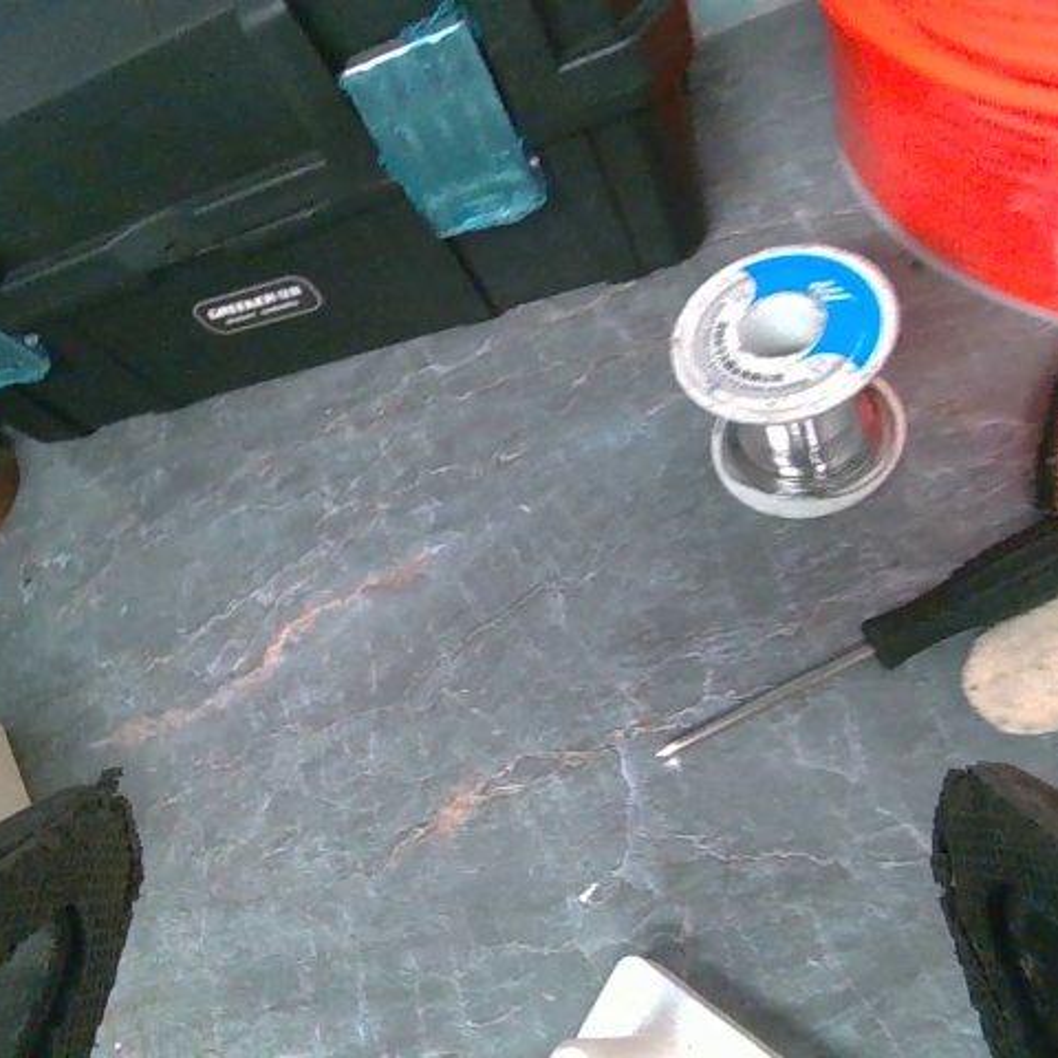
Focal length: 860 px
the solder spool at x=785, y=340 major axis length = 8.7 centimeters.
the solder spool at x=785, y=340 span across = 5.2 centimeters.
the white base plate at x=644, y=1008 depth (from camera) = 22.7 centimeters.
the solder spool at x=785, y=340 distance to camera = 25.0 centimeters.
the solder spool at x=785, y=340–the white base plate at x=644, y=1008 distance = 19.0 centimeters.
